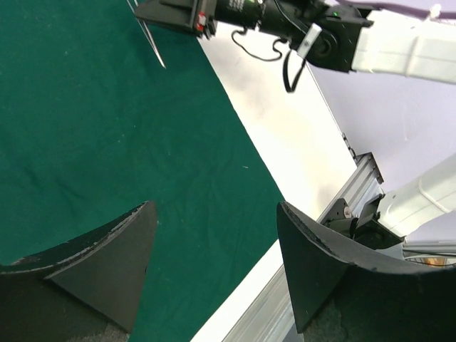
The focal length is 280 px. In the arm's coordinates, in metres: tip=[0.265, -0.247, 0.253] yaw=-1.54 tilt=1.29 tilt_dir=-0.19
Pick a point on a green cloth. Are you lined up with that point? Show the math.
Green cloth: pixel (107, 131)
Spot straight below the gripper: (104, 238)
Offset right in the image ≈ -0.017 m
Offset up in the image ≈ 0.132 m
Image right, in the arm's axes = (cos(yaw), sin(yaw)) = (cos(-1.54), sin(-1.54)) = (0.031, -1.000)
Image up, in the arm's axes = (-sin(yaw), cos(yaw)) = (1.000, 0.031)
Move = offset right · image right + offset up · image up = -0.017 · (0.031, -1.000) + 0.132 · (1.000, 0.031) = (0.131, 0.021) m
Goal = tip + move = (0.265, -0.247) + (0.131, 0.021) = (0.396, -0.226) m
Length of the move = √(0.131² + 0.021²) = 0.133 m
Lined up (within 0.02 m)? 0.133 ≥ 0.02, so no
